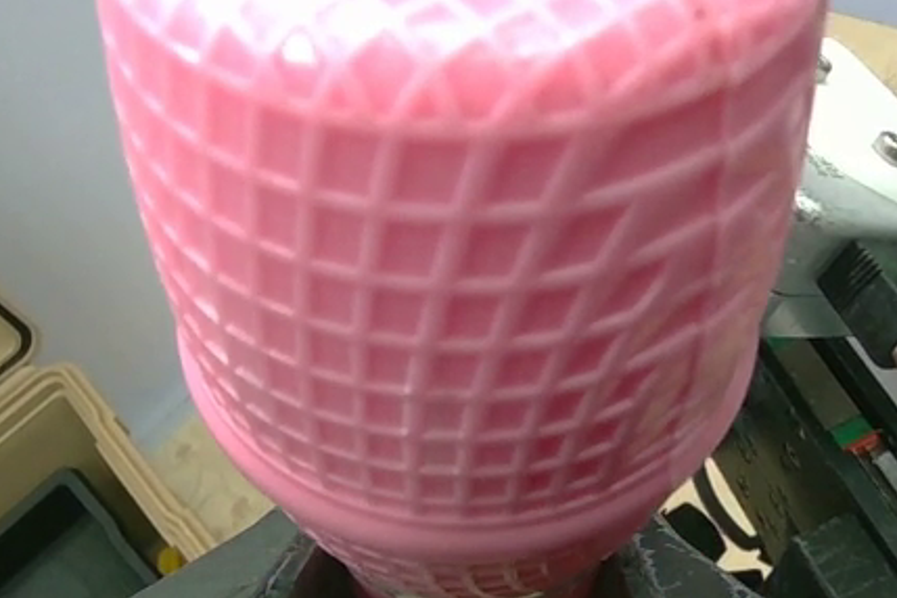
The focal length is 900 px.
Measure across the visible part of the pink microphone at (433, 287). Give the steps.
Actual size ≈ 4.4 cm
Edges: (166, 287), (768, 287)
Size in pixels = 768 - 166 = 602 px
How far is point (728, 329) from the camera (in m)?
0.067
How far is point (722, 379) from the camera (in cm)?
7.4
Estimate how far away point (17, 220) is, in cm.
56.5
